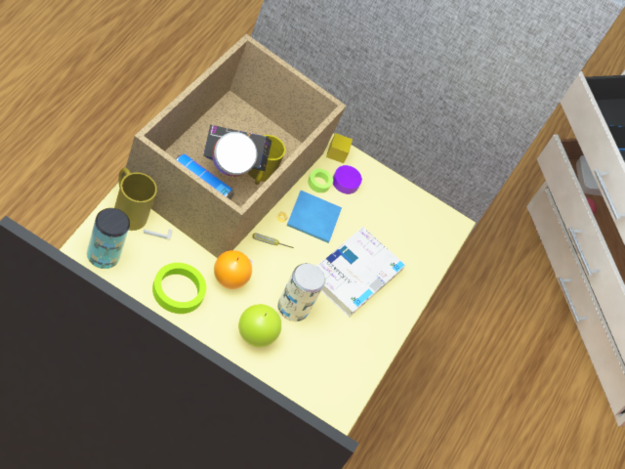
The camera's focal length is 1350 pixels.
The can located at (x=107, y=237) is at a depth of 252 cm.
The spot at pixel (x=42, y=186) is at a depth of 346 cm.
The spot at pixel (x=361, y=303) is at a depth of 271 cm.
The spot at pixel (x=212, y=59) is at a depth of 386 cm.
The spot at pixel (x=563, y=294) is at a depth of 374 cm.
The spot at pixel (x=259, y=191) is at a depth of 260 cm.
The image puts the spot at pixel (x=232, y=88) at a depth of 293 cm.
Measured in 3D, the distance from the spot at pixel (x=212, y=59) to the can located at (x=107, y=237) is 143 cm.
